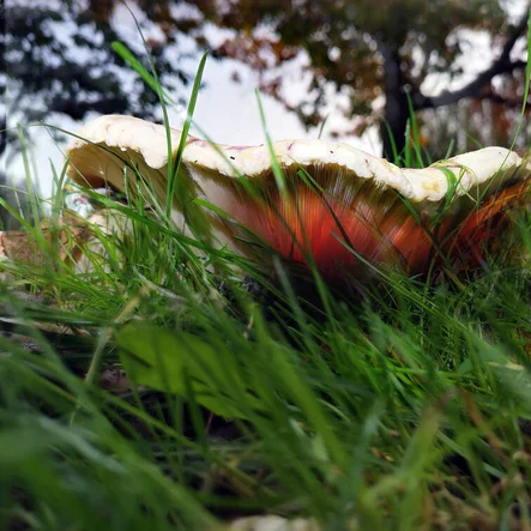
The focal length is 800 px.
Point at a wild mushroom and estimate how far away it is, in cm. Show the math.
Location: (308, 194)
Endpoints: (71, 166), (520, 198)
Size in pixels = sqrt((520 - 71)**2 + (198 - 166)**2) = 450 px
True size ~ 12.5 cm
Distance from the camera = focal length * true size / size in pixels = 800 * 12.5 / 450 = 22.2 cm
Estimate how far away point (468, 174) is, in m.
0.221
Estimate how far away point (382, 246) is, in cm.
22.6
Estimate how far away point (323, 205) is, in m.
0.220
